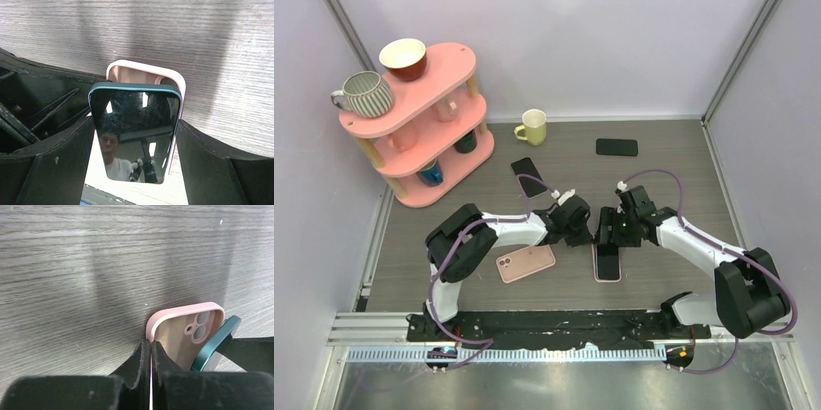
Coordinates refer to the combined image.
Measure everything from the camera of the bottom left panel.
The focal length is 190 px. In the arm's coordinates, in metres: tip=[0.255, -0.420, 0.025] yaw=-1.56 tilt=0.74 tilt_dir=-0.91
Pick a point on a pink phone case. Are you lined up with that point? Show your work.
Pink phone case: pixel (182, 334)
Where the gripper would land, going straight down: (144, 340)
Error right in the image: about 0.037 m
Error up in the image: about -0.003 m
Image right, in the arm's axes = (cos(yaw), sin(yaw)) = (cos(-1.56), sin(-1.56)) = (0.011, -1.000)
Image up, in the arm's axes = (-sin(yaw), cos(yaw)) = (1.000, 0.011)
Move = error right * image right + error up * image up = 0.037 * (0.011, -1.000) + (-0.003) * (1.000, 0.011) = (-0.003, -0.037) m
Target = tip + move = (0.255, -0.420) + (-0.003, -0.037) = (0.252, -0.457) m
Length of the move = sqrt((-0.003)^2 + (-0.037)^2) = 0.037 m
Lined up (within 0.02 m)? 0.037 >= 0.02, so no
